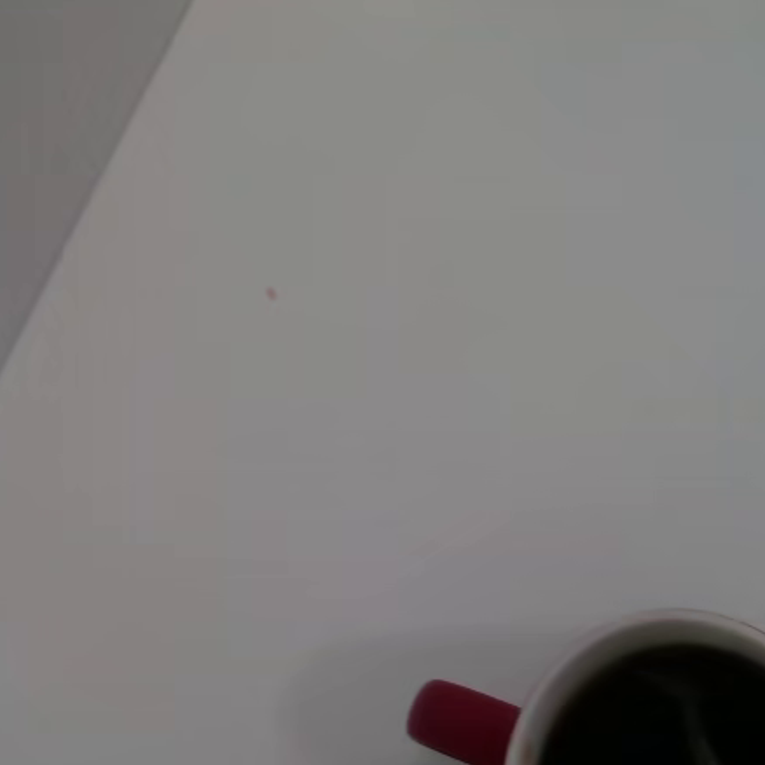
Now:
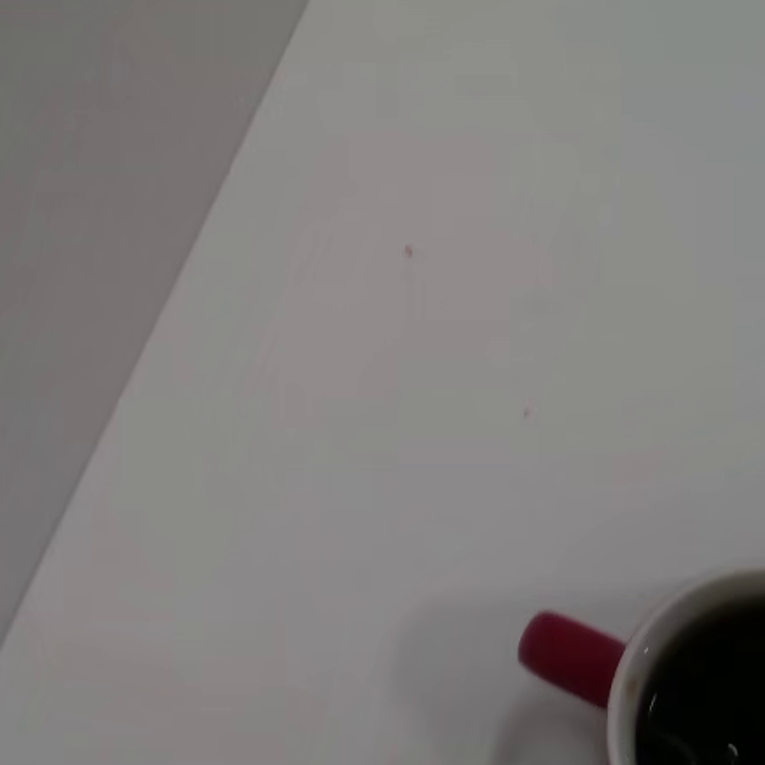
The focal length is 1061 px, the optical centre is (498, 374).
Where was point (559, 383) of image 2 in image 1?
[433, 430]
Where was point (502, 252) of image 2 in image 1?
[375, 296]
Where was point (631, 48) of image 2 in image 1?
[505, 94]
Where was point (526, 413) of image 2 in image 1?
[398, 461]
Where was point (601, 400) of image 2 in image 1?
[475, 447]
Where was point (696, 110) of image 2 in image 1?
[568, 157]
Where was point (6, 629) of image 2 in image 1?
out of view
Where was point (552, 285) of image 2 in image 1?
[426, 330]
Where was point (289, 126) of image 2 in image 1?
[157, 166]
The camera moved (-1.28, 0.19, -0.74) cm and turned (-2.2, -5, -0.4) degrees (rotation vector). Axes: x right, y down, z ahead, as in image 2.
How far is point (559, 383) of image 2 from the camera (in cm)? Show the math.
Match in image 1: (433, 430)
Lens distortion: small
Corrected for the turn = (433, 430) rotated by (2.2, 5, 0.4) degrees = (525, 389)
Shift in x = 525 - 559 = -34 px
Pixels from centre = 525 - 498 = 27 px
Depth = (focal length * move right - pixels from centre * move ahead) / shift = (1061 * (-1.28) - 27 * (-0.74)) / (-34) = (-1358.08 - (-19.98)) / (-34) = -1338.1 / (-34) = 39.4 cm
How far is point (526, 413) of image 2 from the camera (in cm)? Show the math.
Match in image 1: (398, 461)
Lens distortion: small
Corrected for the turn = (398, 461) rotated by (2.2, 5, 0.4) degrees = (491, 419)
Shift in x = 491 - 526 = -35 px
Pixels from centre = 491 - 498 = -7 px
Depth = (focal length * move right - pixels from centre * move ahead) / shift = (1061 * (-1.28) - (-7) * (-0.74)) / (-35) = (-1358.08 - 5.18) / (-35) = -1363.26 / (-35) = 39.0 cm
